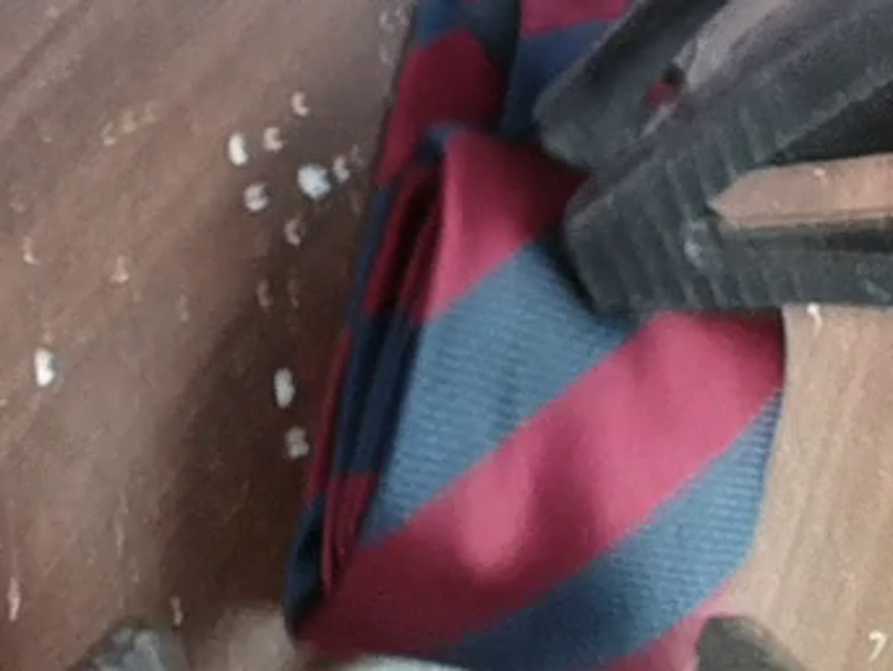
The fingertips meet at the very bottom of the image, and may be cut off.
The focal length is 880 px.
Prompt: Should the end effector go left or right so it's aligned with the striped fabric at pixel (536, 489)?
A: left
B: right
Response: B

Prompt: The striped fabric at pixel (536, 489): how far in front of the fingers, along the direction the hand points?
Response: 0.7 in

